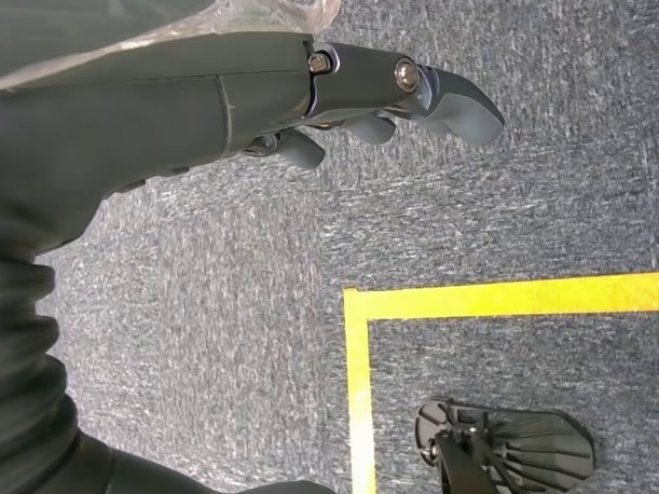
The distance between the lens and the point at (614, 182) is 556 millimeters.
The distance between the lens and the point at (656, 362) is 520 millimeters.
The distance between the lens and the point at (224, 174) is 1021 millimeters.
The distance between the lens and the point at (508, 203) is 637 millimeters.
The distance between the lens and the point at (424, 168) is 722 millimeters.
The distance between the lens and the point at (317, 334) is 834 millimeters.
The point at (390, 296) lies at roughly 748 millimeters from the camera.
